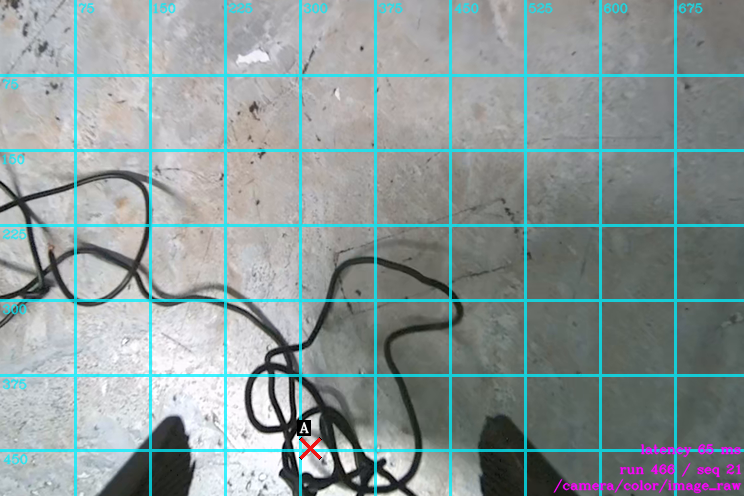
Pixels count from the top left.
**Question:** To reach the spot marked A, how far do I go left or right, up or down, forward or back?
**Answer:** left by 0.5 cm, down by 4.3 cm, forward by 2.8 cm

